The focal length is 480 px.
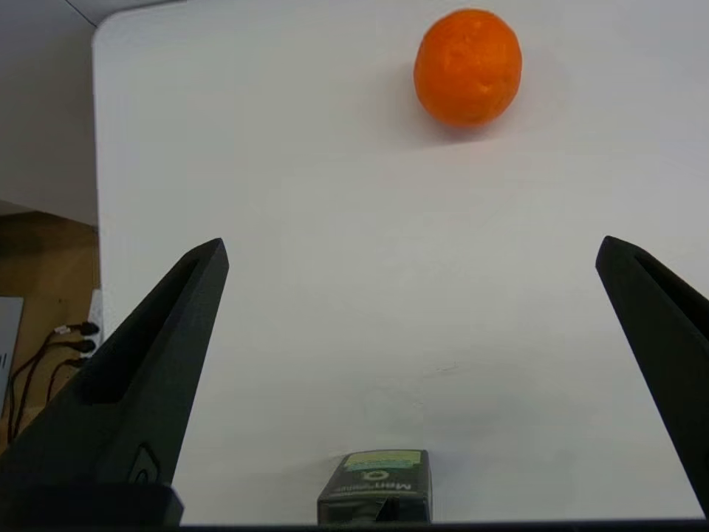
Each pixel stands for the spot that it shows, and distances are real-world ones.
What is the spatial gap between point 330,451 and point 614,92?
1.153ft

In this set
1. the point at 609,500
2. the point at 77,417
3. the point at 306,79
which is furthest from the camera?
the point at 306,79

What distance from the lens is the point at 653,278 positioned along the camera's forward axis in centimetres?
9.7

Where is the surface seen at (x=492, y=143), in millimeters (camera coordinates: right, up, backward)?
(108, 96, -367)

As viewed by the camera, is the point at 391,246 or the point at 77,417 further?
the point at 391,246

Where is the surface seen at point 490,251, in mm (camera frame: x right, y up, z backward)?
(104, 11, -358)

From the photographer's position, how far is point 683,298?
0.295 ft

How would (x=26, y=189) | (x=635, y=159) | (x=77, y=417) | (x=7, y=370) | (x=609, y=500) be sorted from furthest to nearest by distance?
(x=7, y=370) → (x=26, y=189) → (x=635, y=159) → (x=609, y=500) → (x=77, y=417)

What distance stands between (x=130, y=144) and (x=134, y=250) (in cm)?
9.1

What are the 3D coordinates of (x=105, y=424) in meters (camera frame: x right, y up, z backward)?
(-0.036, -0.023, -0.070)

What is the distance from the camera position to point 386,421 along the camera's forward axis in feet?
1.17

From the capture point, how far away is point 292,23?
0.41m

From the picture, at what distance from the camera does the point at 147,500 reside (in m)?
0.06

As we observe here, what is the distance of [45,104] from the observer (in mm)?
559

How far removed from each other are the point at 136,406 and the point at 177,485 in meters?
0.35

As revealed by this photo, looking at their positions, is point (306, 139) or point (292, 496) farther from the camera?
point (306, 139)

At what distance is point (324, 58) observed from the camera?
398mm

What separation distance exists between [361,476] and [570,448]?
156 millimetres

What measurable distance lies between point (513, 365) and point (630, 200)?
5.99 inches

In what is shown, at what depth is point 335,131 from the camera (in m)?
0.39

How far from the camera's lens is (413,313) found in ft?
1.19

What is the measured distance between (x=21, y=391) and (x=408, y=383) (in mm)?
1264

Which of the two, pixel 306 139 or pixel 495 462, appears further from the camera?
pixel 306 139
